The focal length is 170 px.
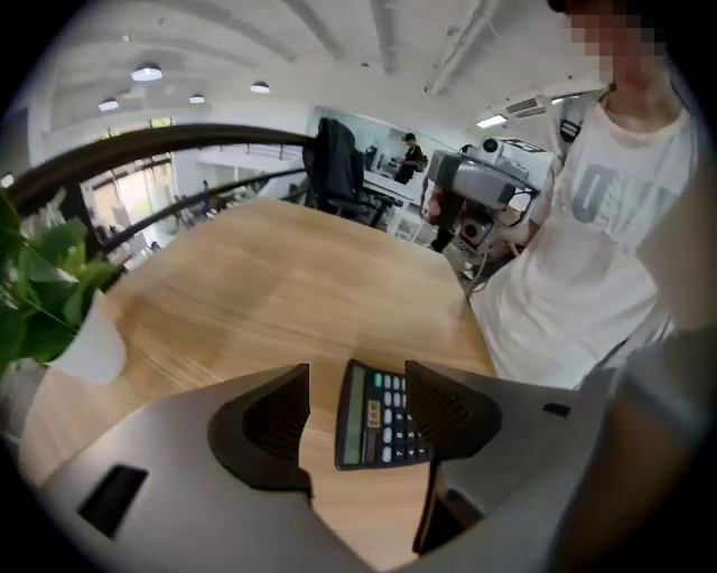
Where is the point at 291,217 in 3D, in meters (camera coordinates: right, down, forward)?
(-0.208, -0.213, 0.501)

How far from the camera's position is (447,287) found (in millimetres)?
462

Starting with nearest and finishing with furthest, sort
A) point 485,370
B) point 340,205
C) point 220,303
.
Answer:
point 220,303 → point 485,370 → point 340,205

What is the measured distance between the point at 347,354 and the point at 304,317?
9.2 cm

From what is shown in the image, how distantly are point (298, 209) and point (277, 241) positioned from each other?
22.6cm

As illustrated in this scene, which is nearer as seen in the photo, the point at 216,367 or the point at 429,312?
the point at 216,367

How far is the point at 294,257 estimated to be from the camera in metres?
0.364

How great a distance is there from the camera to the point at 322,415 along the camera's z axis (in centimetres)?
17.3

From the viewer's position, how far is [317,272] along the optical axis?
35.3 centimetres

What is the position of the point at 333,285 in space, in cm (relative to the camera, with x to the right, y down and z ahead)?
(-4.8, 0.4, 33.7)

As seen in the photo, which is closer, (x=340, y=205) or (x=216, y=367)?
(x=216, y=367)

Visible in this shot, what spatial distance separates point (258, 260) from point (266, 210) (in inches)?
10.52

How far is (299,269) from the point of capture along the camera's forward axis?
0.344 m

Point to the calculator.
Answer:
(375,416)

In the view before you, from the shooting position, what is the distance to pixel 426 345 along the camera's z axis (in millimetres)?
295

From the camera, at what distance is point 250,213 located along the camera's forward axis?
0.457m

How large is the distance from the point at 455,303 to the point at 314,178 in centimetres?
119.0

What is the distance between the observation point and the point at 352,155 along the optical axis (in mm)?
1137
